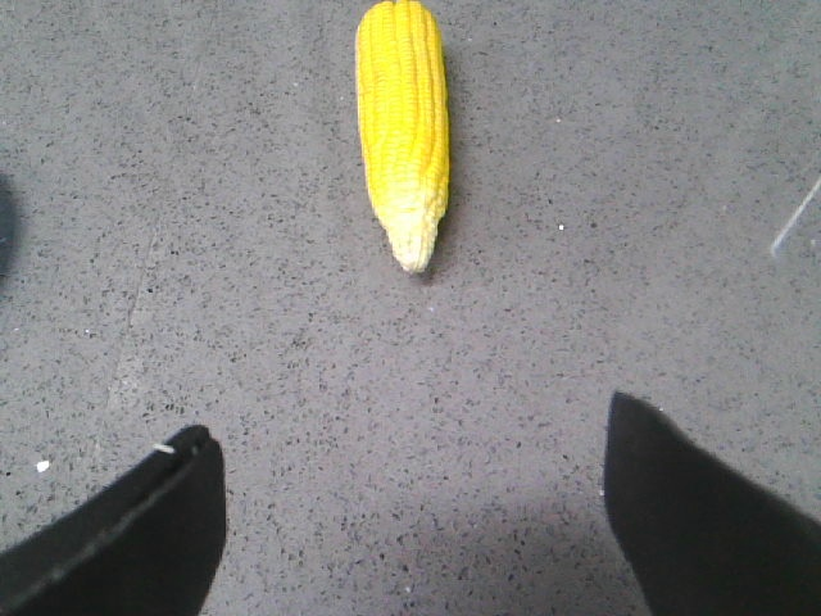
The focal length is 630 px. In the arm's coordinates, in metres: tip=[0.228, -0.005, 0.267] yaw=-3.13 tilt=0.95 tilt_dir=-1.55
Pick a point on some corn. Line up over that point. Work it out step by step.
Corn: at (400, 64)
Spot straight below the gripper: (433, 601)
Offset right in the picture ~ -0.007 m
Offset up in the picture ~ 0.256 m
Picture right, in the arm's axes = (cos(yaw), sin(yaw)) = (cos(-3.13), sin(-3.13)) = (-1.000, -0.012)
Picture up, in the arm's axes = (-sin(yaw), cos(yaw)) = (0.012, -1.000)
Move = offset right * picture right + offset up * picture up = -0.007 * (-1.000, -0.012) + 0.256 * (0.012, -1.000) = (0.010, -0.256) m
Goal = tip + move = (0.228, -0.005) + (0.010, -0.256) = (0.238, -0.261) m
Length of the move = sqrt(0.010**2 + (-0.256)**2) = 0.256 m
Lined up before moving (within 0.02 m)? 0.256 >= 0.02, so no
